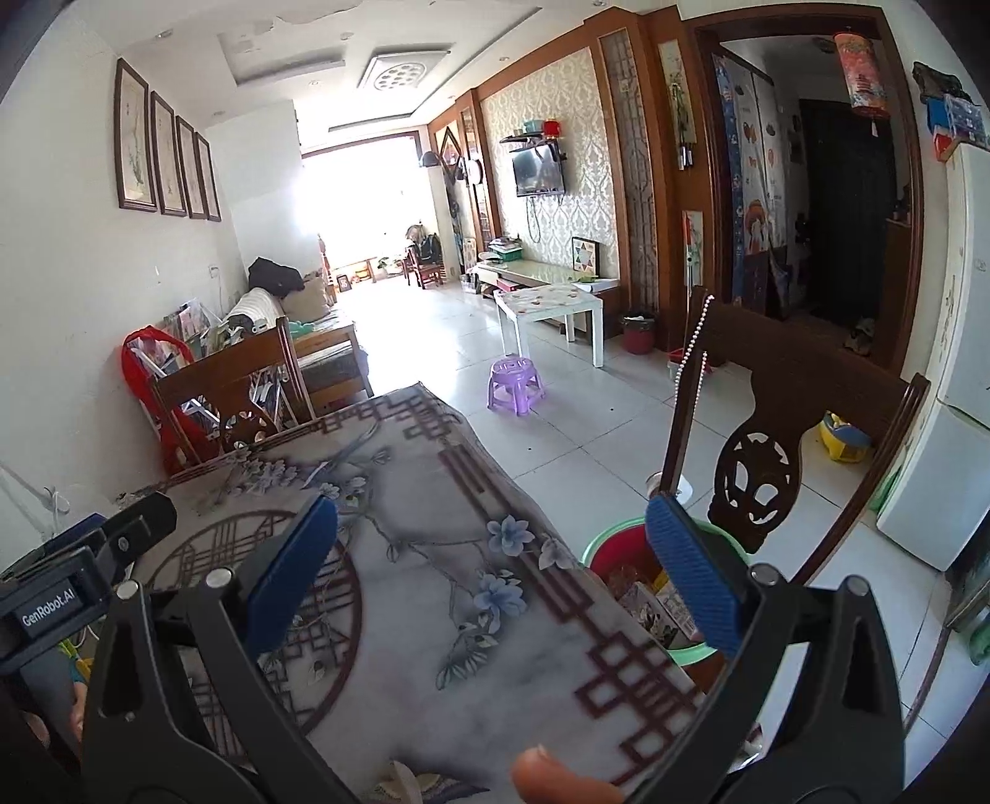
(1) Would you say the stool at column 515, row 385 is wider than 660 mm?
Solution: No
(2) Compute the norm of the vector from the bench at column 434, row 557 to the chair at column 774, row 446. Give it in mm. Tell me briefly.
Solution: 515 mm or so.
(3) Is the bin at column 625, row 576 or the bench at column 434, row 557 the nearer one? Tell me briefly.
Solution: Closer: the bench
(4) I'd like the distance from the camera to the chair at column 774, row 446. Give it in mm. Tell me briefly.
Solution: Roughly 459 mm from the viewpoint.
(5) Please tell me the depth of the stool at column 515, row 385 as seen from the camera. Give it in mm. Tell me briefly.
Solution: Maybe 2004 mm.
